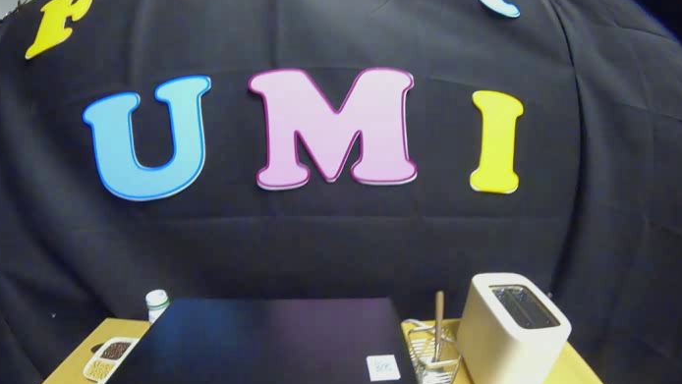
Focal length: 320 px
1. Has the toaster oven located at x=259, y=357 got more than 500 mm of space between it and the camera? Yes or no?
No
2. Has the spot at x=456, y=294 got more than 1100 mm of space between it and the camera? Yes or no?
No
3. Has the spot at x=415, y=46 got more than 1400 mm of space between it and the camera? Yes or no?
No
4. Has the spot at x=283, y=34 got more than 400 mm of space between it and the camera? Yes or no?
Yes
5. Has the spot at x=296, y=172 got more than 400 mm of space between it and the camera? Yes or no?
Yes
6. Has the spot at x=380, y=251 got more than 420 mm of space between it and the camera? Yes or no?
Yes
